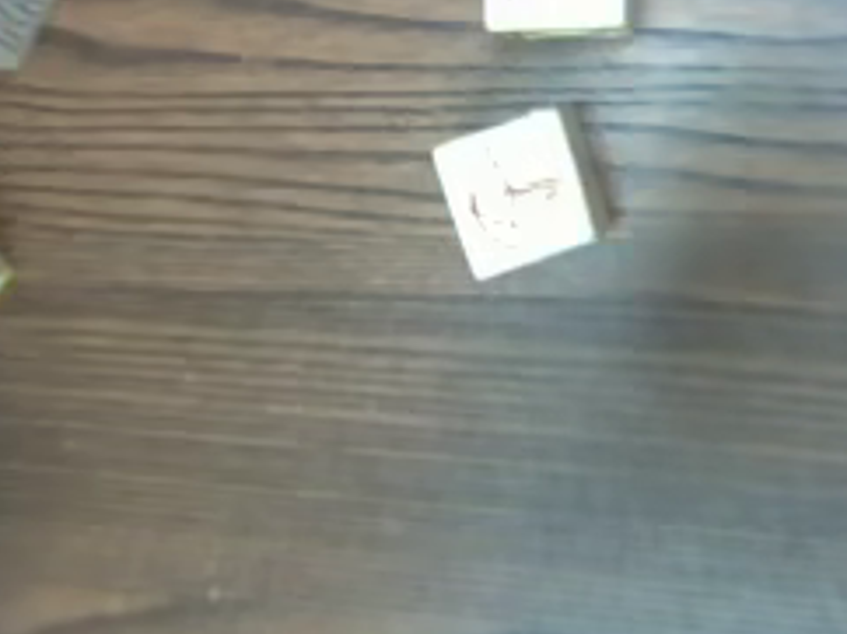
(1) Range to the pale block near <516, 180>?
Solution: 0.248 m
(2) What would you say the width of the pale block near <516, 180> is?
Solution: 0.032 m
